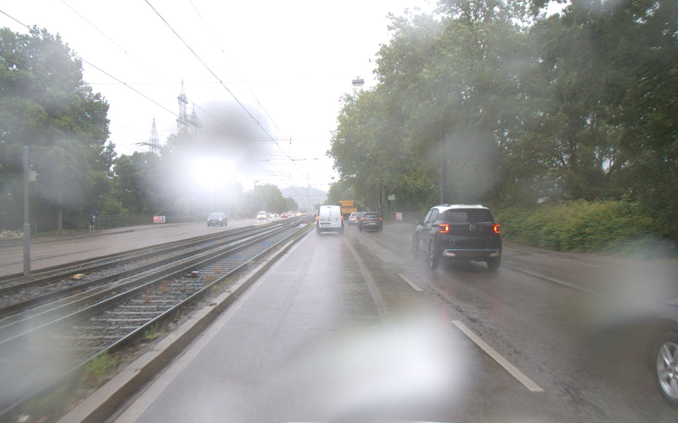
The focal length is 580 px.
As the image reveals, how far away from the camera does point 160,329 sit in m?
8.35

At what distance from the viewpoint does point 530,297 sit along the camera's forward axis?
33.5ft

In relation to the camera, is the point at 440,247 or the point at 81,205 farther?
the point at 81,205

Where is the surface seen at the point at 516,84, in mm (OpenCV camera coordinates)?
(9377, -6413, 30394)

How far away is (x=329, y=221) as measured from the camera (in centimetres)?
3554

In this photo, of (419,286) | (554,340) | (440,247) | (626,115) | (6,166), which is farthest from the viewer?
(6,166)

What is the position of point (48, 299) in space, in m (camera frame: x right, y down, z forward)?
(-5.85, 1.68, 11.67)

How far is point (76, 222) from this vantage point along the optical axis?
2000 inches

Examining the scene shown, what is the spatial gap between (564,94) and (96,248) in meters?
23.3

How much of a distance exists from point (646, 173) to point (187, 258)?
53.2 feet

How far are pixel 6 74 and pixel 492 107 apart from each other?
3609cm

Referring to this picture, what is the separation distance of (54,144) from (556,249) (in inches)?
1427

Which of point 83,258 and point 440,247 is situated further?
point 83,258

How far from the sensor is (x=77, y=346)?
8.07 meters

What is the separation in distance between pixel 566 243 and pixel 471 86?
547 inches

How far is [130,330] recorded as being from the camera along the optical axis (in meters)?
8.93

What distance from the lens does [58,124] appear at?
44332 mm

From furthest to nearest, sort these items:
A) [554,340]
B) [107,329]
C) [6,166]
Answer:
[6,166] > [107,329] > [554,340]

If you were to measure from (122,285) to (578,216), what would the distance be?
1613 cm

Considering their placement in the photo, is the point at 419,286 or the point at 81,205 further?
the point at 81,205

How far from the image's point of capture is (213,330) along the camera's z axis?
7.53 meters

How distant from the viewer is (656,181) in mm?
16202

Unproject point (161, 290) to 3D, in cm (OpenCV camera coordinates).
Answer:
(-392, 167, 1280)
